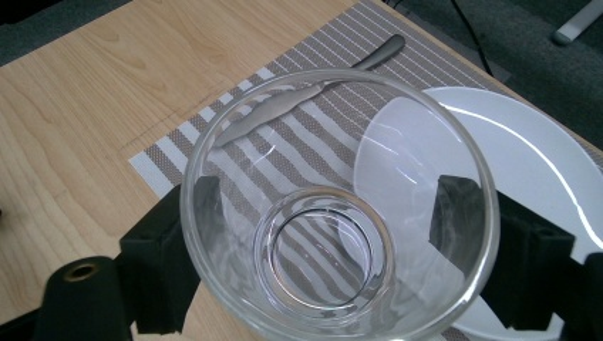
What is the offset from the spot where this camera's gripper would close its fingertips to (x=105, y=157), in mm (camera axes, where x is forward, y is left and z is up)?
(144, 172, 18)

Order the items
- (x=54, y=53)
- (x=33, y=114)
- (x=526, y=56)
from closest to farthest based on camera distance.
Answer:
(x=33, y=114) → (x=54, y=53) → (x=526, y=56)

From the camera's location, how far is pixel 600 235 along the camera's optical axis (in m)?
0.229

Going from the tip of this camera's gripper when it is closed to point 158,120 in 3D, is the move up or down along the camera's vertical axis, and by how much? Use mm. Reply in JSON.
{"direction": "up", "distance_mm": 51}

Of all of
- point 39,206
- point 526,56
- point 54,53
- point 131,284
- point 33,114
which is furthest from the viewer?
point 526,56

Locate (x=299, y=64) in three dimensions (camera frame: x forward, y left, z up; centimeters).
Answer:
(30.3, 0.2, 10.4)

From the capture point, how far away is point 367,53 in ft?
1.023

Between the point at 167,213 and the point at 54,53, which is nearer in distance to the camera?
the point at 167,213

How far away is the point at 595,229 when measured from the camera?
232mm

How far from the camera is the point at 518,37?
126.2cm

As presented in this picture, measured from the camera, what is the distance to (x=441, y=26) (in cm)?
127.8

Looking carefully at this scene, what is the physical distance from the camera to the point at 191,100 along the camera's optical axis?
28.2 cm

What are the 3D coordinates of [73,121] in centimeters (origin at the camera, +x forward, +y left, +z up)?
(26.9, 20.0, 4.3)

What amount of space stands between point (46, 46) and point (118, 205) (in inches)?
7.72

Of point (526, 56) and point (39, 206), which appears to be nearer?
point (39, 206)

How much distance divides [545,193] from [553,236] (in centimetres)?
23.6

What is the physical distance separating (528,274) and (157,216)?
0.083m

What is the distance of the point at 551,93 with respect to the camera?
115.7 cm

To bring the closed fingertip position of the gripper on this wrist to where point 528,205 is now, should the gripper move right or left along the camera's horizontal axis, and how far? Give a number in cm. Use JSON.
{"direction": "right", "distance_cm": 17.4}

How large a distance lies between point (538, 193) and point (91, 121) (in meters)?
0.382

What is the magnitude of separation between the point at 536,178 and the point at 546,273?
0.780ft

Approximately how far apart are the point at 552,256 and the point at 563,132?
26.1 cm

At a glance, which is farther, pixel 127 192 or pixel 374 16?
pixel 374 16

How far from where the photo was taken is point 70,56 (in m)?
0.299

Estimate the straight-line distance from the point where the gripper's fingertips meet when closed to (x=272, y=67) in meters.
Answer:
0.220

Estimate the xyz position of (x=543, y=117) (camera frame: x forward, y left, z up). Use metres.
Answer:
(0.262, -0.208, 0.045)

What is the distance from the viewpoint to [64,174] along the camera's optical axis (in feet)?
0.817
